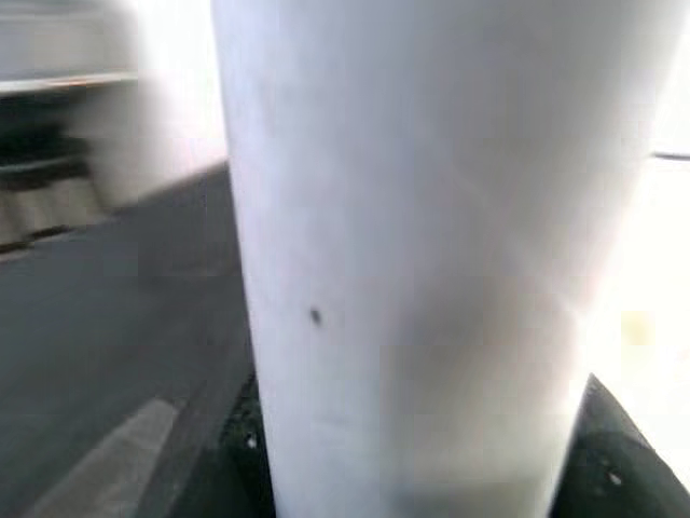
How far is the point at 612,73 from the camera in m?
0.038

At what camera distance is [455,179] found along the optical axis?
0.131ft

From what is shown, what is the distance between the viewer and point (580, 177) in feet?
0.137

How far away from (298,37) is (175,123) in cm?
85.7

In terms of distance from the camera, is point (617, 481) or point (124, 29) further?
point (124, 29)

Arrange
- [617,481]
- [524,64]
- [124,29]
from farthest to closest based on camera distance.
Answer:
[124,29] → [617,481] → [524,64]

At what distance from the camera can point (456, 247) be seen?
1.70 inches

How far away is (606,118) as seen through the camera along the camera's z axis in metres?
0.040

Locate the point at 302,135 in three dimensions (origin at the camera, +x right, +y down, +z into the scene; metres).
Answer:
(-0.004, -0.011, 0.042)

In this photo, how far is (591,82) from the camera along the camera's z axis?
3.8 centimetres

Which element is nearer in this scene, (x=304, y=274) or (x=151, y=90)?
(x=304, y=274)

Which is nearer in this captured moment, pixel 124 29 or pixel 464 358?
pixel 464 358

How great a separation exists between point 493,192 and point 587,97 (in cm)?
1.1

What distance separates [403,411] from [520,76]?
0.126ft

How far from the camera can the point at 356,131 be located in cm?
4.0

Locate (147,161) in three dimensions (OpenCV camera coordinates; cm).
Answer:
(-38.8, -18.1, 85.2)

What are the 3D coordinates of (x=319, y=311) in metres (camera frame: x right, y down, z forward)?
(-0.003, 0.007, 0.050)

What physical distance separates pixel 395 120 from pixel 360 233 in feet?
0.037

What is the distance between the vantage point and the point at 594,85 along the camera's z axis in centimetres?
3.8

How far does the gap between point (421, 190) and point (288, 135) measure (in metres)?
0.014

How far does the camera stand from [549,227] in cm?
4.3

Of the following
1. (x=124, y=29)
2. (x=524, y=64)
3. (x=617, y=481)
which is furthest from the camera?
(x=124, y=29)

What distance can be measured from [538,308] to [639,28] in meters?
0.027
